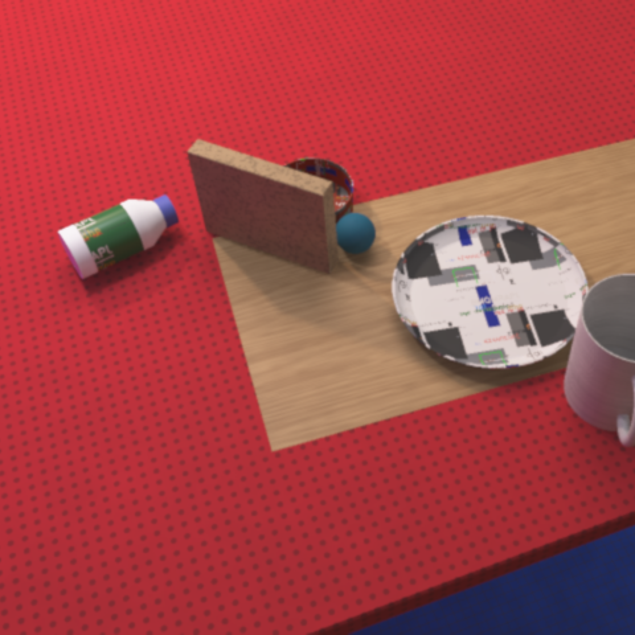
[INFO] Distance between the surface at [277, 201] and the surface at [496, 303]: 22.3 centimetres
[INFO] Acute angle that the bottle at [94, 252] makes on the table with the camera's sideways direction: 32°
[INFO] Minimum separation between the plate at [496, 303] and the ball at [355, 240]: 3.2 centimetres
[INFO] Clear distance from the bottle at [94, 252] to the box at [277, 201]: 2.3 centimetres
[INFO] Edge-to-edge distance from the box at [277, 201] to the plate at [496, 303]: 6.0 centimetres
